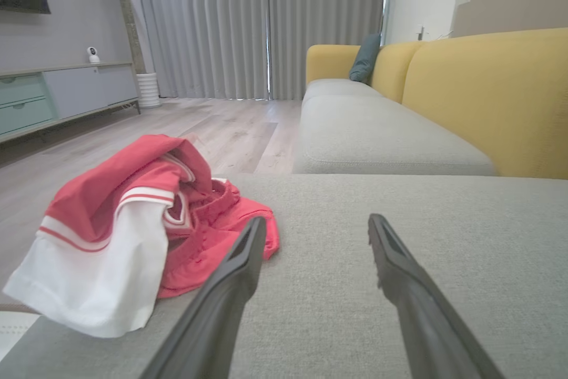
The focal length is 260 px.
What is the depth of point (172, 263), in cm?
24.3
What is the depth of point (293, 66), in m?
3.500
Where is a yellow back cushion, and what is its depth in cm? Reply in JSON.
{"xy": [539, 92], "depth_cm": 61.2}
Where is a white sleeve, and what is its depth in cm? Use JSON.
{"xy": [92, 290], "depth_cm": 20.7}
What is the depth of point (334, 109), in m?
1.105
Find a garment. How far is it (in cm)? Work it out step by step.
Pixel: (144, 222)
Edges: (92, 169), (162, 297)
Apparent size = √((162 − 92)² + (297 − 169)²) = 146 px
Real size ≈ 13.6 cm
Distance = focal length × real size ÷ apparent size = 260 × 13.6 ÷ 146 = 24.2 cm
